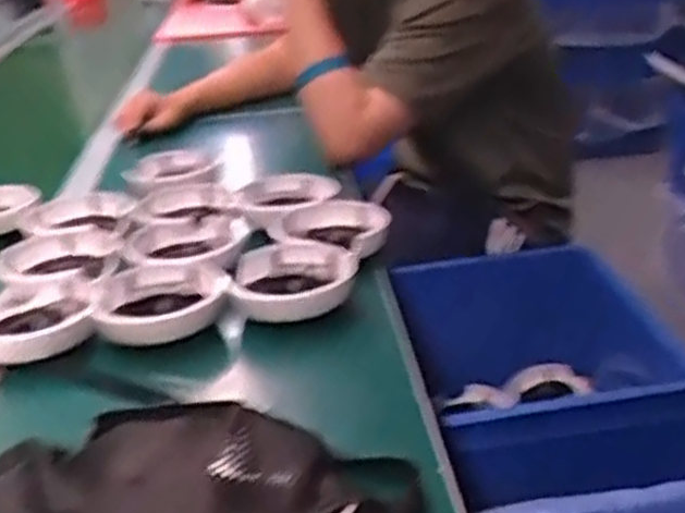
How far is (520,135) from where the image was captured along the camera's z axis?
1.326m

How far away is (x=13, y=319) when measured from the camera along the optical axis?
82.3cm

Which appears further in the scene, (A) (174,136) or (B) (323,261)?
(A) (174,136)

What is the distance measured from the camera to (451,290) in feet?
4.527

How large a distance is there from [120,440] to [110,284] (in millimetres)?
277

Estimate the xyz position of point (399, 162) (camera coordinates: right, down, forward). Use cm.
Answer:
(10.4, -17.1, 158.5)

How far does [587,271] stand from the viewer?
1264mm

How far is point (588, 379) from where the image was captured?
1356mm

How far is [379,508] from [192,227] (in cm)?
49.7

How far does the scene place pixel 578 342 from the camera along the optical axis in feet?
4.462

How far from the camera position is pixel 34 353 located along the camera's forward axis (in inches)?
29.47

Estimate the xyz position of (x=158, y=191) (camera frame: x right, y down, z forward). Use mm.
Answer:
(-224, -80, 1073)

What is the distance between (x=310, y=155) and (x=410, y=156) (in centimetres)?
17.7

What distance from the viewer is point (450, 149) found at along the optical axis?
1328 mm

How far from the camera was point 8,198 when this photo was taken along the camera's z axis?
43.67 inches

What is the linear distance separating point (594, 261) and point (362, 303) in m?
0.547

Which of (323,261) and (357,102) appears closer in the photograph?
(323,261)

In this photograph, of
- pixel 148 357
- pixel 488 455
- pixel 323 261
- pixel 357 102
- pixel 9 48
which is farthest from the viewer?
pixel 9 48

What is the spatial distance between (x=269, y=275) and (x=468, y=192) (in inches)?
23.49

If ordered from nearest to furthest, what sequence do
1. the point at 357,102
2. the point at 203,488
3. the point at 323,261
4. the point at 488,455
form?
1. the point at 203,488
2. the point at 323,261
3. the point at 488,455
4. the point at 357,102

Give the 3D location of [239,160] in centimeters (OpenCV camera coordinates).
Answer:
(-18.7, -17.4, 158.6)

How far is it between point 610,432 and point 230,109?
0.883m
